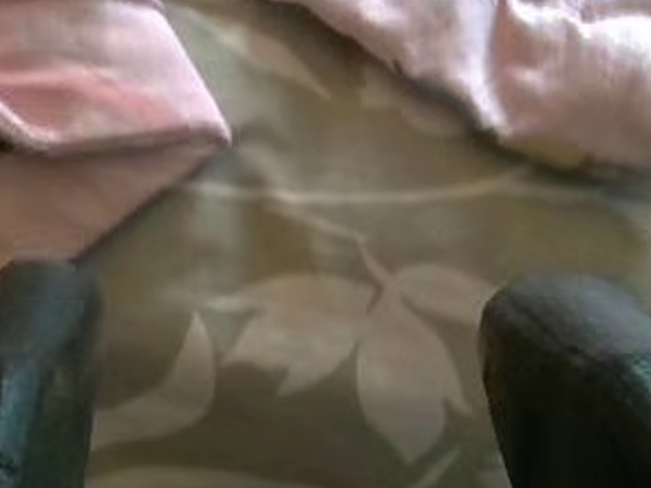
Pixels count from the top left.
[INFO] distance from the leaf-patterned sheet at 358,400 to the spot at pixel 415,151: 2.9 in
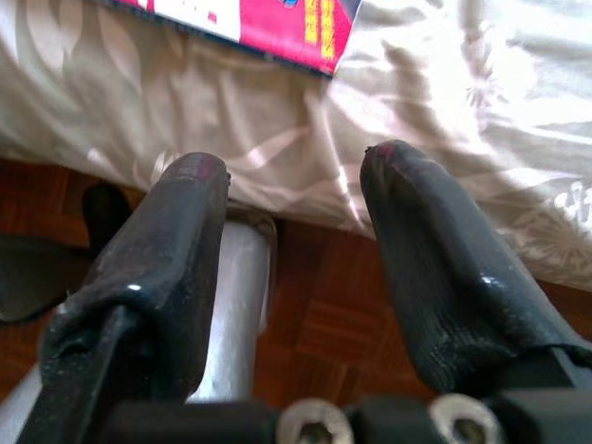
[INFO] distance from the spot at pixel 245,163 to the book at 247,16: 3.5 in
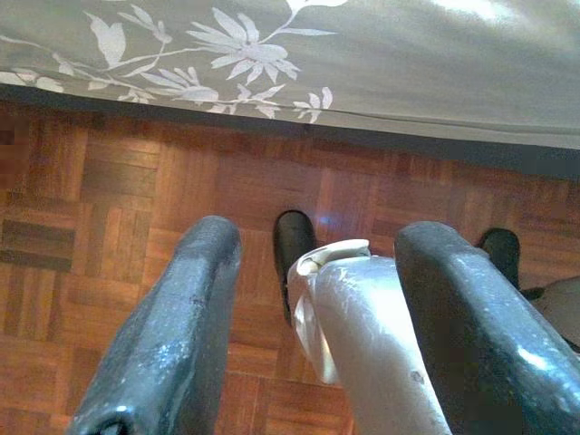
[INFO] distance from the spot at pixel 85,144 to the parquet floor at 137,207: 5.7 in
